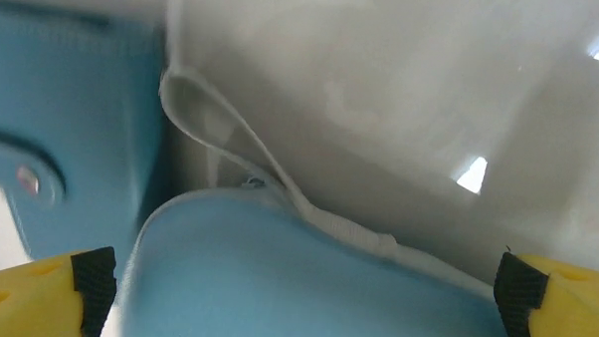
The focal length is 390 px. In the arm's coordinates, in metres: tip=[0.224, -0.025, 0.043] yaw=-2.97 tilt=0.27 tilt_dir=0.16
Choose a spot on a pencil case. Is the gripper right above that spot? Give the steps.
Pencil case: at (282, 301)
Spot straight below the gripper: (305, 272)
Error right in the picture ~ -0.003 m
Error up in the picture ~ -0.002 m
Picture right, in the arm's axes = (cos(yaw), sin(yaw)) = (cos(-2.97), sin(-2.97)) = (-0.985, -0.171)
Picture up, in the arm's axes = (-sin(yaw), cos(yaw)) = (0.171, -0.985)
Move = error right * picture right + error up * picture up = -0.003 * (-0.985, -0.171) + (-0.002) * (0.171, -0.985) = (0.003, 0.002) m
Goal = tip + move = (0.224, -0.025) + (0.003, 0.002) = (0.227, -0.023) m
Distance to move = sqrt(0.003**2 + 0.002**2) = 0.004 m
Lined up (within 0.02 m)? 0.004 < 0.02, so yes
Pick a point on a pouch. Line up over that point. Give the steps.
Pouch: at (63, 132)
Spot straight below the gripper: (305, 272)
Error right in the picture ~ -0.078 m
Error up in the picture ~ 0.021 m
Picture right, in the arm's axes = (cos(yaw), sin(yaw)) = (cos(-2.97), sin(-2.97)) = (-0.985, -0.171)
Picture up, in the arm's axes = (-sin(yaw), cos(yaw)) = (0.171, -0.985)
Move = error right * picture right + error up * picture up = -0.078 * (-0.985, -0.171) + 0.021 * (0.171, -0.985) = (0.080, -0.007) m
Goal = tip + move = (0.224, -0.025) + (0.080, -0.007) = (0.304, -0.032) m
Distance to move = sqrt(0.080**2 + (-0.007)**2) = 0.080 m
Lined up to begin with (within 0.02 m)? 0.080 >= 0.02, so no
